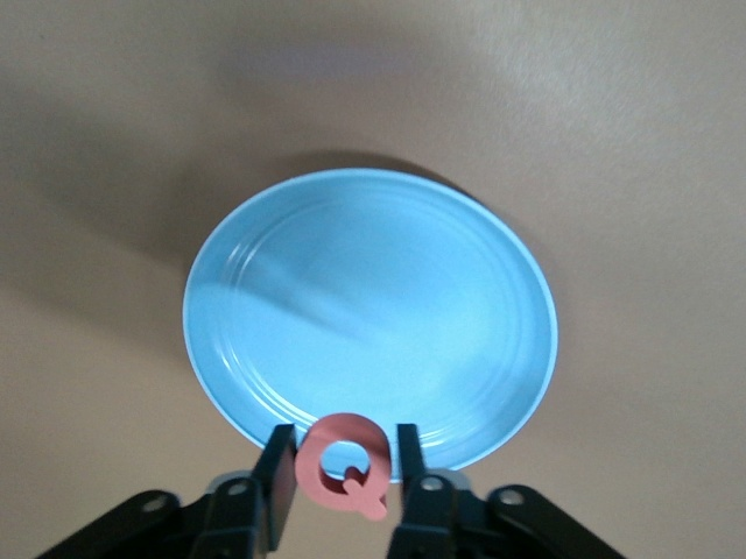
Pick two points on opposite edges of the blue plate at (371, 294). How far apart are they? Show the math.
Actual span ~ 18.9 cm
Edge pixels: (189, 276), (554, 360)
Apparent span = sqrt((554 - 189)**2 + (360 - 276)**2) = 375 px
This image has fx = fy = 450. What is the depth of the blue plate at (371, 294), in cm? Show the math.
Depth = focal length * actual span / apparent span = 450 * 18.9 / 375 = 22.7 cm
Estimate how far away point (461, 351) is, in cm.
25.7
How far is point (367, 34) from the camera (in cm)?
19.3
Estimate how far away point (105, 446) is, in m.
0.33
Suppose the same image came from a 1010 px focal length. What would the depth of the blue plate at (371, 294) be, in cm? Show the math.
Depth = focal length * actual span / apparent span = 1010 * 18.9 / 375 = 50.9 cm
